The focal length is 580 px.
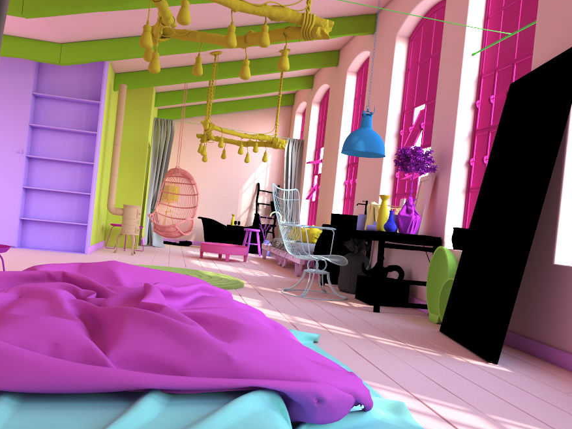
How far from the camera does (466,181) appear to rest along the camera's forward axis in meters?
5.98

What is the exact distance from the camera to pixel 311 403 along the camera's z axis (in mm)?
1970

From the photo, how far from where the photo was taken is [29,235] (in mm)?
8925

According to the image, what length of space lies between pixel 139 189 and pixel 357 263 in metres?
5.49

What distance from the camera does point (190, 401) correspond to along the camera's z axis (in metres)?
1.75

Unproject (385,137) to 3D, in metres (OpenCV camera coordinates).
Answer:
(1.37, -1.06, 7.98)

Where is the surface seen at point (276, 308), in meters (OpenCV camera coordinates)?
(-0.09, 0.87, 5.33)

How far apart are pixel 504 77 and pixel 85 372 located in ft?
16.6

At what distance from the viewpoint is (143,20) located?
7.61 m

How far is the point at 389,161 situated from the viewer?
26.2 ft

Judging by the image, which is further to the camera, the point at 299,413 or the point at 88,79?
the point at 88,79

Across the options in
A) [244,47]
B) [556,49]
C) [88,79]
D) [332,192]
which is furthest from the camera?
[332,192]

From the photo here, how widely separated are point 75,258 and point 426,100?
5.19 metres

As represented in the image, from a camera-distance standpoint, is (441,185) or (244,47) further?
(441,185)

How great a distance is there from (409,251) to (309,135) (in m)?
6.51

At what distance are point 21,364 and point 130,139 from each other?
995 cm

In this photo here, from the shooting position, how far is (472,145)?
5.97m

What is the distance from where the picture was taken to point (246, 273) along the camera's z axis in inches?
334

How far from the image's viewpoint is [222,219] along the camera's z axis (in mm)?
14693

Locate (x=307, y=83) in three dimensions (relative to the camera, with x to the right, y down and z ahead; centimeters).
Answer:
(48, -289, 1283)

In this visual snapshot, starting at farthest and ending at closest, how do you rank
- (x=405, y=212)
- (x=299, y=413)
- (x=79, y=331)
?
(x=405, y=212), (x=299, y=413), (x=79, y=331)

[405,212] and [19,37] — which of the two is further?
[19,37]

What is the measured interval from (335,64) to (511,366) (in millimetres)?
8015
